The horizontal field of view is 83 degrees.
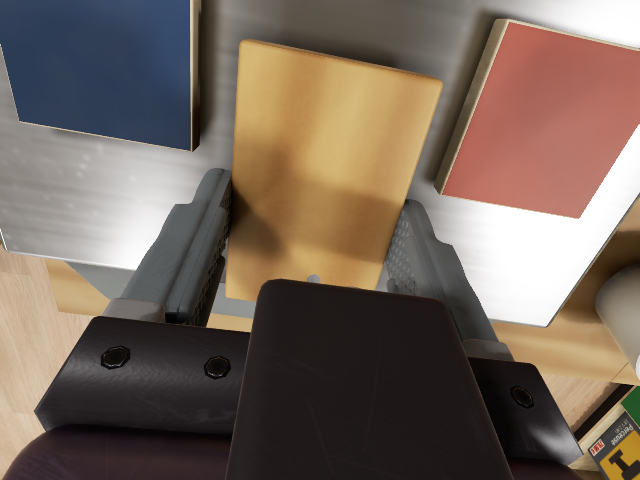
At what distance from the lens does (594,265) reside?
0.326 metres

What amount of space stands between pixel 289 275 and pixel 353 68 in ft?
0.292

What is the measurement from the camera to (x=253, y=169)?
138mm

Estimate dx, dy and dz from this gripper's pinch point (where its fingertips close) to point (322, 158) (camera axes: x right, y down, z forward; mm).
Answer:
(4, -18, -23)

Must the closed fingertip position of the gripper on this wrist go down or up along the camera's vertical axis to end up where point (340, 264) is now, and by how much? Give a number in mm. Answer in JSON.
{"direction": "down", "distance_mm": 23}

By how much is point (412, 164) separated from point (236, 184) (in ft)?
0.224

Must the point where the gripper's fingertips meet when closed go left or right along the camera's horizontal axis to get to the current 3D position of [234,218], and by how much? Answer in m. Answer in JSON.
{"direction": "left", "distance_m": 0.033}

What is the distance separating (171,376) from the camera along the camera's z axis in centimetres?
6.3

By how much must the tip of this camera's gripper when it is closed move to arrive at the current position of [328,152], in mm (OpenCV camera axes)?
(6, -20, -24)

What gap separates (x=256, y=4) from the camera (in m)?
0.135

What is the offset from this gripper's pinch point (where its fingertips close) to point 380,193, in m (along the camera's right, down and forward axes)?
(0.027, -0.006, -0.015)

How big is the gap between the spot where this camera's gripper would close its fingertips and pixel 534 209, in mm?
103

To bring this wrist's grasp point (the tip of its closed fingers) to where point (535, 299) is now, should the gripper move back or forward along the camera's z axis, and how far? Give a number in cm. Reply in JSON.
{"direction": "forward", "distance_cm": 5.2}

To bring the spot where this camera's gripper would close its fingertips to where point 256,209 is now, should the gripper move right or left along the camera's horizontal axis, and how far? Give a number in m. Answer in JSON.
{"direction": "left", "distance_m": 0.023}

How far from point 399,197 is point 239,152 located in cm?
6.4

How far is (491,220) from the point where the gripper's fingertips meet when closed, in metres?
0.093

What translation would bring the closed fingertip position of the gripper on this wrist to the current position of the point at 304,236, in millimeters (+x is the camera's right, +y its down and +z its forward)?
(-4, 11, -5)

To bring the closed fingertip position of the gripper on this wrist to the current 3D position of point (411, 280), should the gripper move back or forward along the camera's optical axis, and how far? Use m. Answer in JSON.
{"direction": "back", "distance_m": 0.029}

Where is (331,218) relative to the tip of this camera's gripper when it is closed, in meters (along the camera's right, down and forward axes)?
(0.008, 0.004, -0.009)

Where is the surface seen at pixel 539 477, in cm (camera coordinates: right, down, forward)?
(3.7, 4.0, 6.0)
